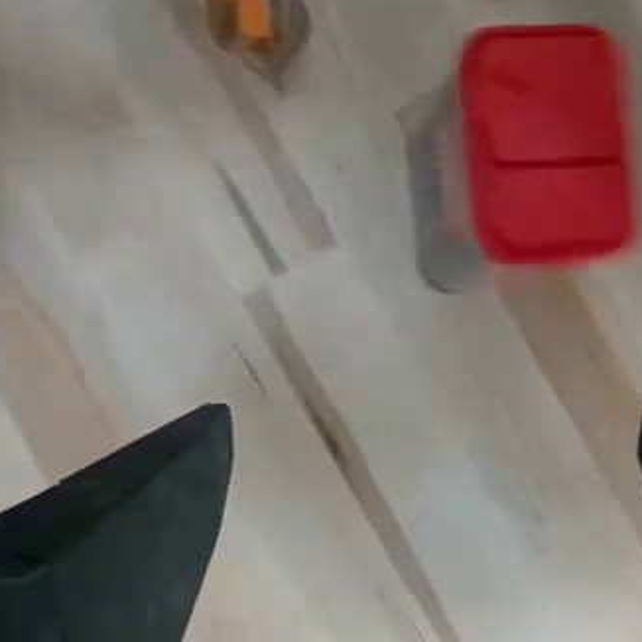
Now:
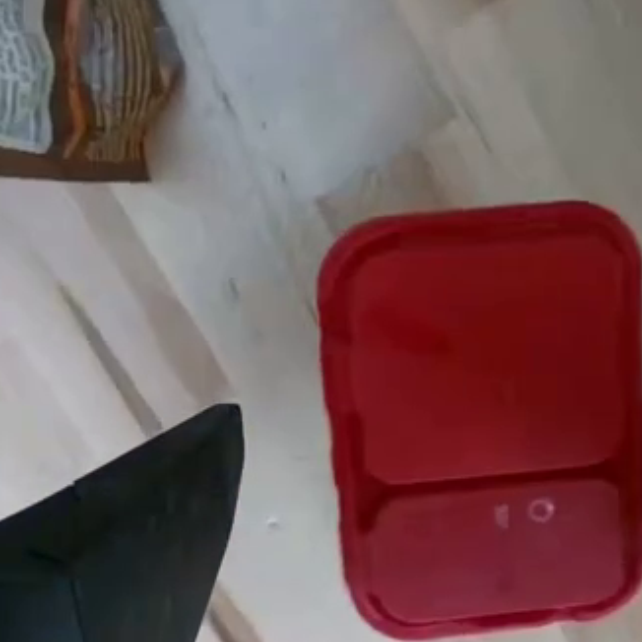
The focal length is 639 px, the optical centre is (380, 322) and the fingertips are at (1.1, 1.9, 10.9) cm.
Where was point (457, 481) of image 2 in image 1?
[540, 161]
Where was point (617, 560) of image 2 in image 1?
[625, 212]
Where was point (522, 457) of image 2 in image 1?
[572, 150]
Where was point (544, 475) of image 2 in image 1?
[583, 160]
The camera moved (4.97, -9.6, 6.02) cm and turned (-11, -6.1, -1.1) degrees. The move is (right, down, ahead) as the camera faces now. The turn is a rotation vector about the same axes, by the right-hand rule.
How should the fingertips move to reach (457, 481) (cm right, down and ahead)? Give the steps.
Match in image 1: (540, 161)
Lens distortion: small
Corrected for the turn = (540, 161) rotated by (11, 6.1, 1.1) degrees = (634, 18)
Shift in y = 18 - 481 = -463 px
Pixels from centre = 18 - 322 = -304 px
Depth = (focal length · move down - pixels from centre · move ahead) / shift = (639 · (-9.6) - (-304) · 6.02) / (-463) = (-6134.4 - (-1830.08)) / (-463) = -4304.32 / (-463) = 9.3 cm
Right of the camera = (x - centre x) · depth / focal length = (457 - 380) · 9.3 / 639 = 1.1 cm
Down from the camera = (y - centre y) · depth / focal length = (481 - 322) · 9.3 / 639 = 2.3 cm
Offset = (right, down, depth) - fingertips = (1.1, 2.3, 9.3) - (1.1, 1.9, 10.9) = (0.0, 0.4, -1.6) cm
Is that point where the fingertips would close? yes
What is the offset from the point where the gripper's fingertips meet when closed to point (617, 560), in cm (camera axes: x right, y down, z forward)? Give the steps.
Match in image 1: (625, 212)
Lens distortion: small
Corrected for the turn = (625, 212) rotated by (11, 6.1, 1.1) degrees = (727, 76)
Shift in y = 76 - 560 = -484 px
Pixels from centre = 76 - 322 = -246 px
Depth = (focal length · move down - pixels from centre · move ahead) / shift = (639 · (-9.6) - (-246) · 6.02) / (-484) = (-6134.4 - (-1480.92)) / (-484) = -4653.48 / (-484) = 9.6 cm
Right of the camera = (x - centre x) · depth / focal length = (617 - 380) · 9.6 / 639 = 3.6 cm
Down from the camera = (y - centre y) · depth / focal length = (560 - 322) · 9.6 / 639 = 3.6 cm
Offset = (right, down, depth) - fingertips = (3.6, 3.6, 9.6) - (1.1, 1.9, 10.9) = (2.5, 1.7, -1.3) cm
Is that point where the fingertips would close? maybe
